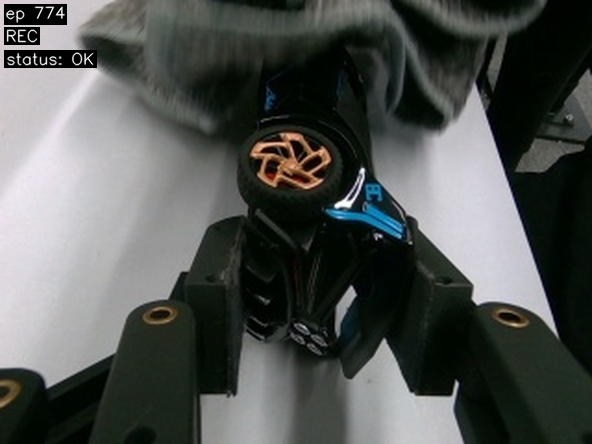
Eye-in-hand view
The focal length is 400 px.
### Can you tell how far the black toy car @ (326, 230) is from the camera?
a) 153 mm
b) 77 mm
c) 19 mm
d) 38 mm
b

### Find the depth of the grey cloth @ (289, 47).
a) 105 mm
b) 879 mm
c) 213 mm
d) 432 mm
a

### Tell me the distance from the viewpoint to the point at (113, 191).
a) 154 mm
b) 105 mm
a

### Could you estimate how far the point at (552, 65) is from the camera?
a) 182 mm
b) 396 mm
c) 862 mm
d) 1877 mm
b

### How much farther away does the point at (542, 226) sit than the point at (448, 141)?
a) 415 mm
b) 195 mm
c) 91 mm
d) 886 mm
c

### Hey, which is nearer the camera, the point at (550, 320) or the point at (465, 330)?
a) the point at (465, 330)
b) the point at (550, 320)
a

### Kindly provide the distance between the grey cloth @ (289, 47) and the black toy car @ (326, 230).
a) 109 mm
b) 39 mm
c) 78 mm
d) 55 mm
d

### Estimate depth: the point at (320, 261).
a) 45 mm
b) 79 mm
b

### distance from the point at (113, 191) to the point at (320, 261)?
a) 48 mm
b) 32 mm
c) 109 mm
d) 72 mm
c

